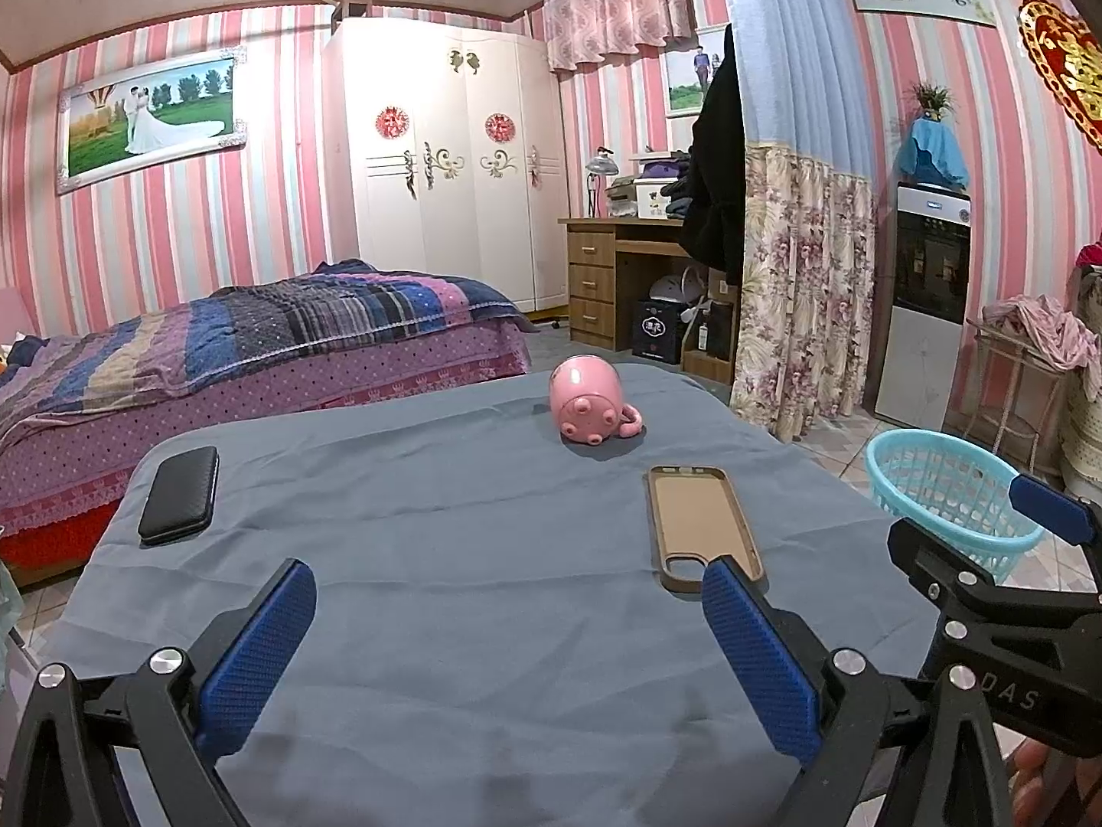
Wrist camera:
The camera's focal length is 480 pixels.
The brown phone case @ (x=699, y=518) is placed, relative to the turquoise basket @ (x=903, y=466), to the left in this shot.
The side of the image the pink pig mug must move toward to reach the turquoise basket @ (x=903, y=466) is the right.
